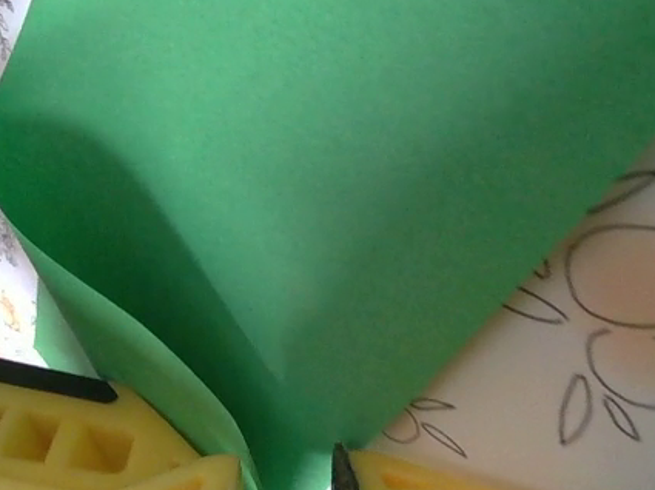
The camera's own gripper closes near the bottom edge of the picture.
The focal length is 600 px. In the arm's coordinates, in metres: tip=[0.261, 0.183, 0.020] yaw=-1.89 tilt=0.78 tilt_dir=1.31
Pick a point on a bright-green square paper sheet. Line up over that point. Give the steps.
Bright-green square paper sheet: at (302, 116)
Where the gripper would land: (321, 455)
Offset right in the image: about -0.004 m
Offset up in the image: about 0.054 m
Image right, in the arm's axes = (cos(yaw), sin(yaw)) = (cos(-1.89), sin(-1.89)) = (-0.314, -0.949)
Image up, in the arm's axes = (-sin(yaw), cos(yaw)) = (0.949, -0.314)
Move = offset right * image right + offset up * image up = -0.004 * (-0.314, -0.949) + 0.054 * (0.949, -0.314) = (0.053, -0.013) m
New position = tip + move = (0.261, 0.183) + (0.053, -0.013) = (0.314, 0.170) m
Distance to move = sqrt(0.053^2 + (-0.013)^2) = 0.055 m
Lined up before moving (within 0.02 m)? 0.055 >= 0.02, so no
